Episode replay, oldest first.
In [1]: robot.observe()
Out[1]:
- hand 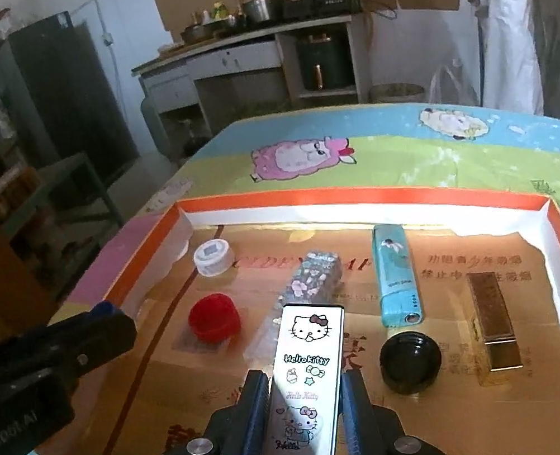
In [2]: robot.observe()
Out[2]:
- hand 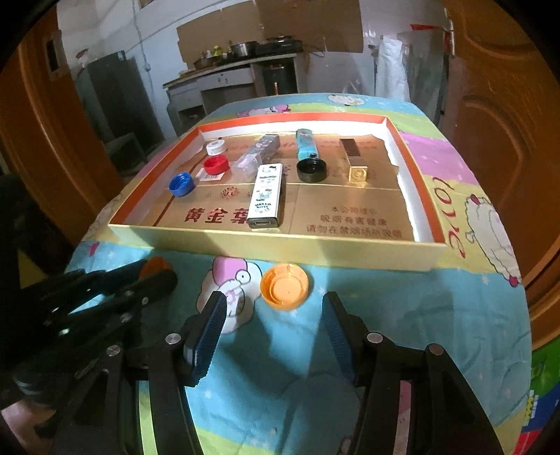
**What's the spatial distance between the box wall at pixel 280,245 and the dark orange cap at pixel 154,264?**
103 mm

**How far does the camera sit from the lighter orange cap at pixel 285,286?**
137 mm

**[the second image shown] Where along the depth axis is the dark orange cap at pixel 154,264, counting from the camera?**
154 mm

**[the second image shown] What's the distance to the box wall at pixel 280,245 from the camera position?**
138 mm

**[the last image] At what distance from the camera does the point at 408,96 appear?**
910 mm

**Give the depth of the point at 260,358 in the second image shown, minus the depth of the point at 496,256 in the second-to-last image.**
-78 mm

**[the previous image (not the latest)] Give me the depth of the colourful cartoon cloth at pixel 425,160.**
312 mm

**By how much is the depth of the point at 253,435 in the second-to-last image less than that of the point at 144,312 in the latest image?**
65 mm

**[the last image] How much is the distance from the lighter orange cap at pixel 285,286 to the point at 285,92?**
1705 mm

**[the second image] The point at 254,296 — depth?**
141 mm

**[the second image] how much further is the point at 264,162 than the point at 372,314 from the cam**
113 mm

